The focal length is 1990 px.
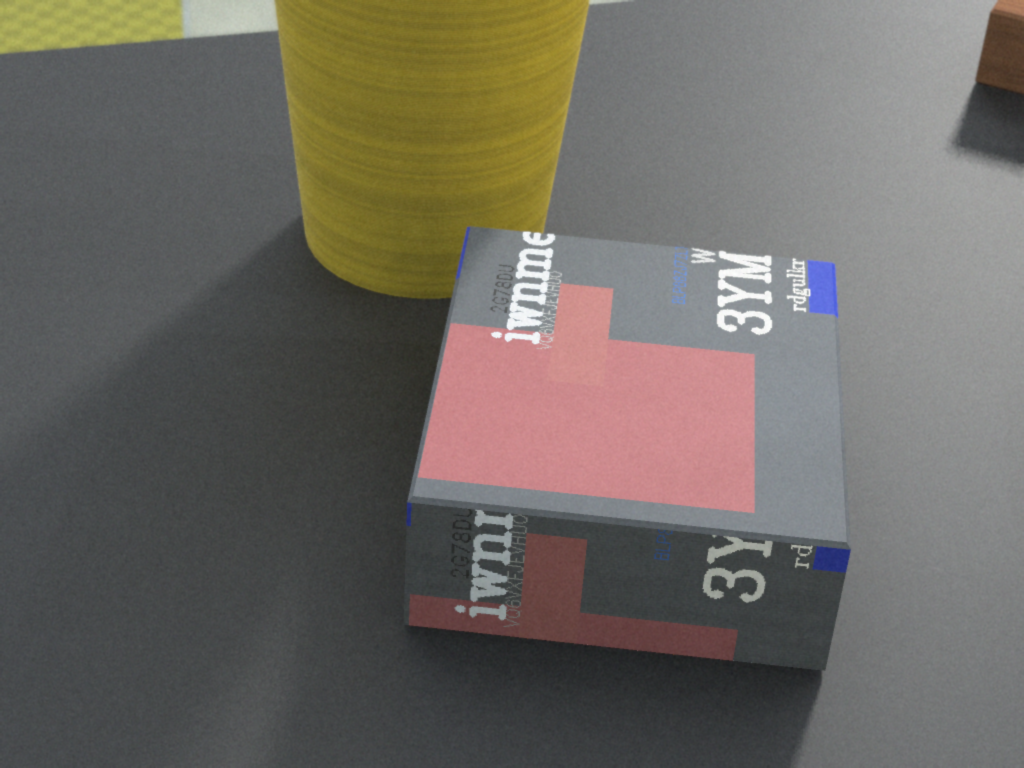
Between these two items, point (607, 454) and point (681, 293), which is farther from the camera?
point (681, 293)

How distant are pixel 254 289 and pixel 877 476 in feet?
0.444

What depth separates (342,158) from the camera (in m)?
0.402

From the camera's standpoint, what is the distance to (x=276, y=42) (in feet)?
1.665

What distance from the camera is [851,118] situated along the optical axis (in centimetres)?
49.2

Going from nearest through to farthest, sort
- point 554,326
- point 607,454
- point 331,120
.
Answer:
point 607,454
point 554,326
point 331,120

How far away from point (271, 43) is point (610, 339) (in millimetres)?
183

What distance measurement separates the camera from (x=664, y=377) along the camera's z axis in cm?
35.4

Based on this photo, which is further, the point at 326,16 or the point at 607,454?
the point at 326,16

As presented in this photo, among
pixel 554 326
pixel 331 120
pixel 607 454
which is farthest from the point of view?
pixel 331 120

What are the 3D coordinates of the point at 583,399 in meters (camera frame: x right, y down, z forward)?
(0.012, 0.003, 0.348)

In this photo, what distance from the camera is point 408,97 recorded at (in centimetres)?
38.6

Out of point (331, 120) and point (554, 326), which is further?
point (331, 120)

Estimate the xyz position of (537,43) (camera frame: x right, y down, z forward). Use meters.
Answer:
(0.005, -0.066, 0.386)

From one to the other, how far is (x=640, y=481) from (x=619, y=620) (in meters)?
0.024

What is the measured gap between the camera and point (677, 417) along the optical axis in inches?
13.58

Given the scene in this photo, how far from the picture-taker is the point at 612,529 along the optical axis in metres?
0.323

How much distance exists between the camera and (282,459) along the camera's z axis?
0.376 meters

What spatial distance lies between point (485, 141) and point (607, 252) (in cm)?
3.4

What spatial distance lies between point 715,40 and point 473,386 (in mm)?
204

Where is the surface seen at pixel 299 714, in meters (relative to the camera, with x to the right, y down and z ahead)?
(-0.035, 0.054, 0.324)

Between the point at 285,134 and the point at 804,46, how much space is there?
14.3 cm

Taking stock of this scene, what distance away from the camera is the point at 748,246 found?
443 millimetres
